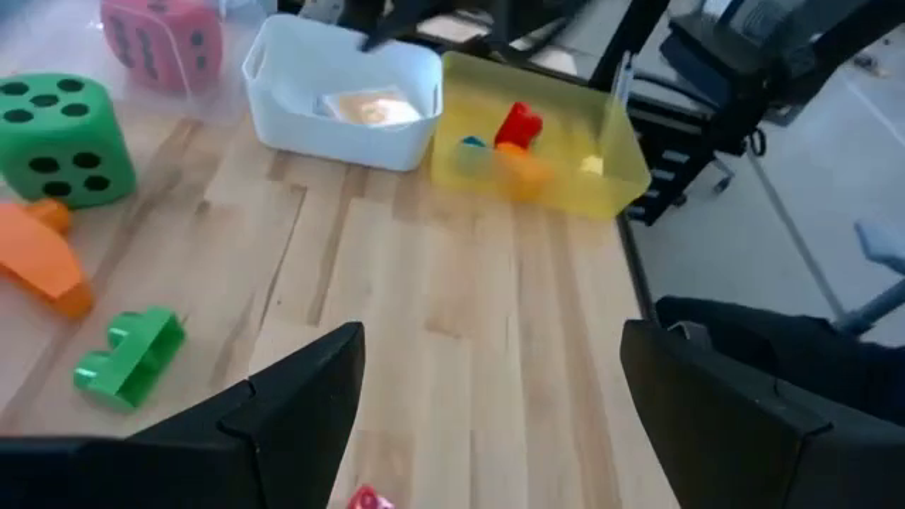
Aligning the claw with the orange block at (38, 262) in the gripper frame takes 30.2 cm left and 5.5 cm down.
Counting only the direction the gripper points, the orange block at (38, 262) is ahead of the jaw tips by 19.8 cm.
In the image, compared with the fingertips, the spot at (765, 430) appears lower.
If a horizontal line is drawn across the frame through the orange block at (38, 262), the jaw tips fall below it.
